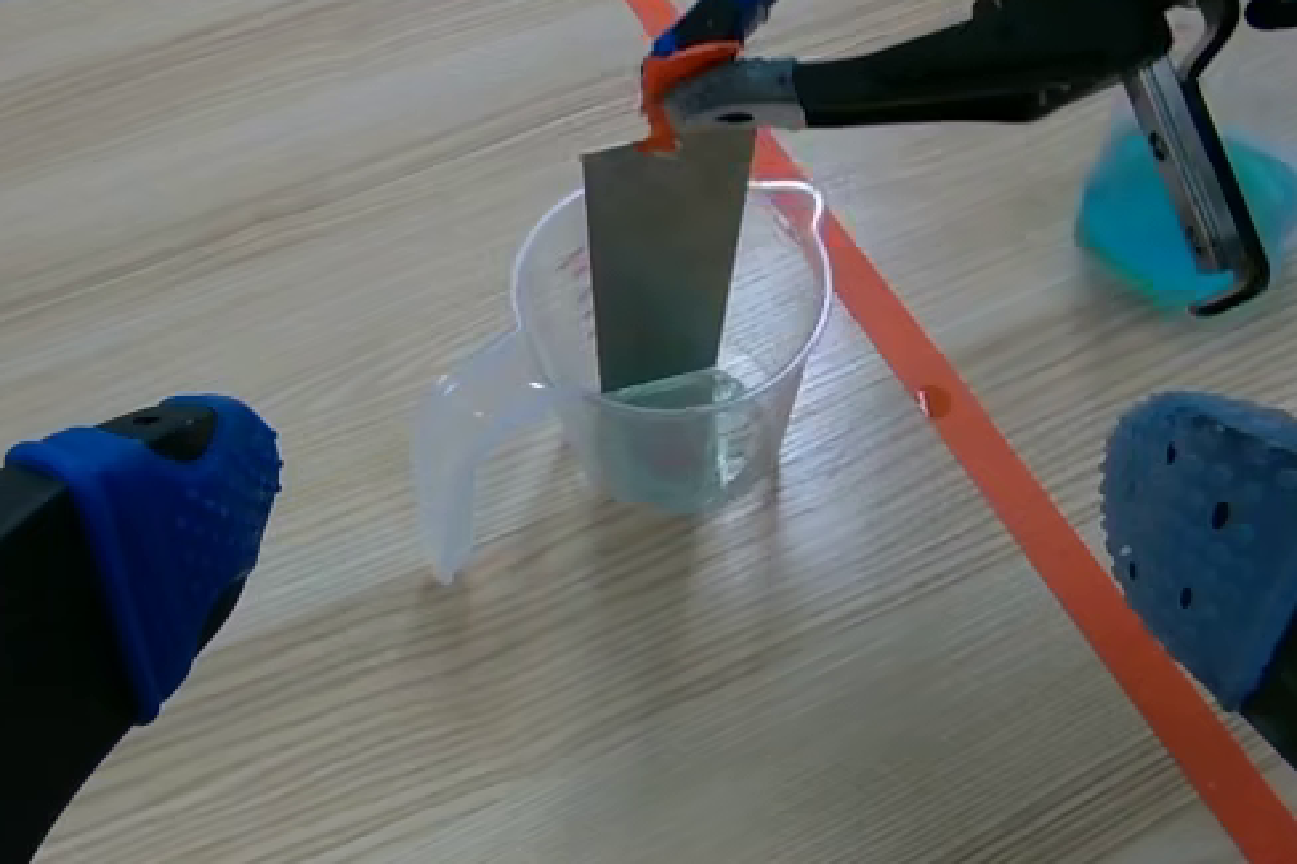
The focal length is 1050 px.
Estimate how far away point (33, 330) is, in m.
0.41
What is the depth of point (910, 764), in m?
0.31
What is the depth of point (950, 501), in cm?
35.7
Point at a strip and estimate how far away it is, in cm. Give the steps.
Location: (671, 256)
Edges: (592, 265), (735, 254)
Apparent size = sqrt((735 - 592)^2 + (265 - 254)^2) = 143 px
Actual size: about 4.0 cm
Distance = focal length * actual size / apparent size = 1050 * 4.0 / 143 = 29.4 cm
